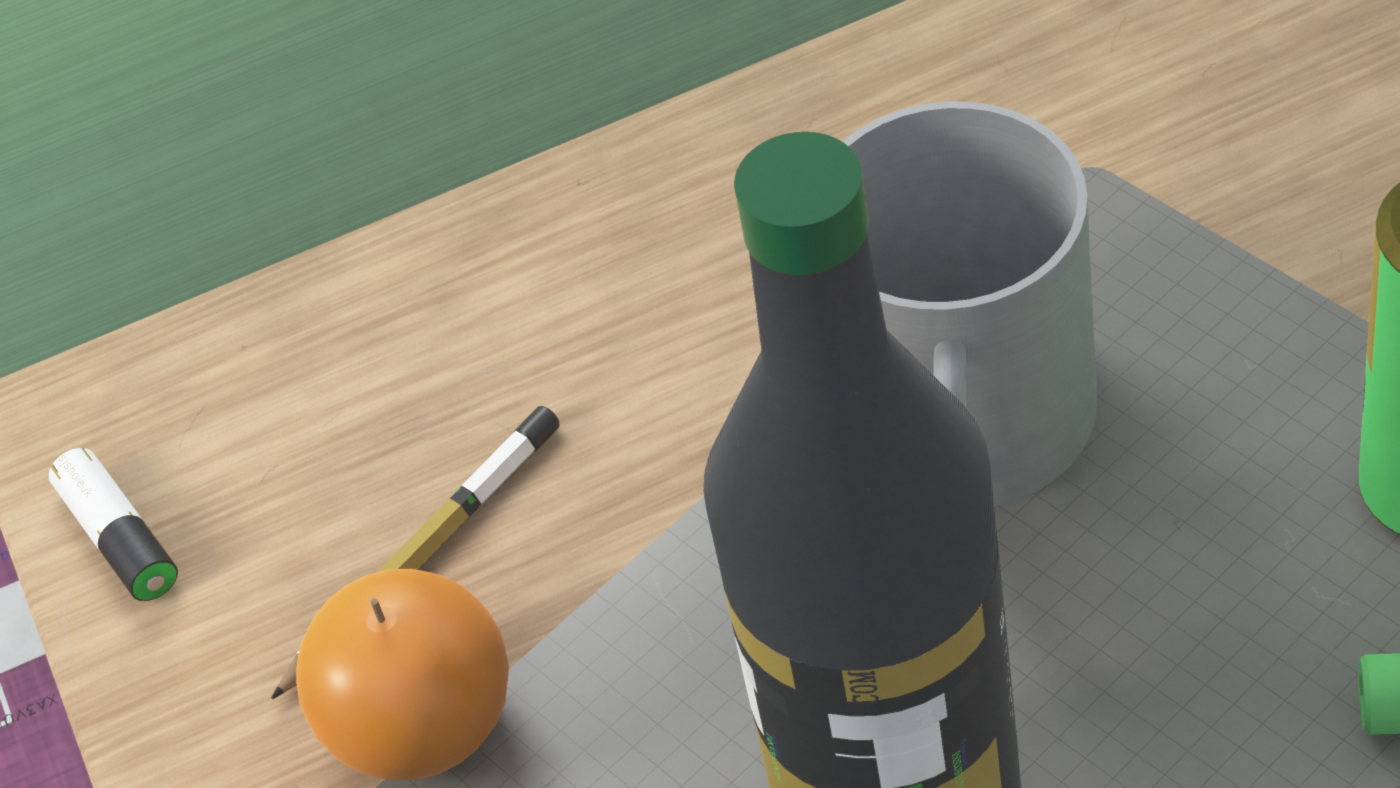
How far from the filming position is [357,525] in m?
1.006

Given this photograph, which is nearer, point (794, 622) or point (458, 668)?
point (794, 622)

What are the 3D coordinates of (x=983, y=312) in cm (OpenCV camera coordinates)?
(8.9, -2.5, 89.5)

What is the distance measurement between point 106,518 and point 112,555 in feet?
0.048

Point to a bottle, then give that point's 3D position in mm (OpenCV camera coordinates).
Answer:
(853,512), at (39, 30, 721)

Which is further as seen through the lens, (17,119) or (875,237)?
(17,119)

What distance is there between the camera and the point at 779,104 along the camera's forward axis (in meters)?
1.107

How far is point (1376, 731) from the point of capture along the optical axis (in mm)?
887

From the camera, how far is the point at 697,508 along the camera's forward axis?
99.0 centimetres

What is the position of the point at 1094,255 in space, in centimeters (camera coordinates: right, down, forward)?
(14.3, -5.0, 103.7)

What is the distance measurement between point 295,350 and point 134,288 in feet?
0.609

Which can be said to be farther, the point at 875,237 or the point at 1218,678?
the point at 875,237

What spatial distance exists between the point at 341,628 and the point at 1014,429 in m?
0.229

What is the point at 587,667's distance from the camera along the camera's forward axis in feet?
3.132

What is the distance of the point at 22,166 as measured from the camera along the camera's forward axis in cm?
115.0

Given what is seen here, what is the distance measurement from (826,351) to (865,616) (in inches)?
3.30

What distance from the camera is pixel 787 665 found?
2.524ft

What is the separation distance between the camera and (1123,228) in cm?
104.3
